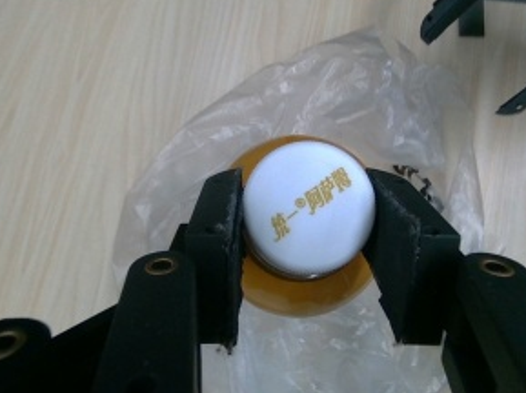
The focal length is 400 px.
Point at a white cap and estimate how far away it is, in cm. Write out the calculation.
Pixel: (308, 193)
Opposite edges: (309, 141), (309, 277)
Apparent span = 277 − 141 = 136 px
Real span ≈ 3.1 cm
Distance = focal length × real span ÷ apparent span = 400 × 3.1 ÷ 136 = 9.1 cm
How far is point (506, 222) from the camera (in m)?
0.305
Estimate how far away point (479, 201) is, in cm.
26.6
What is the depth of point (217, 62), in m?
0.360
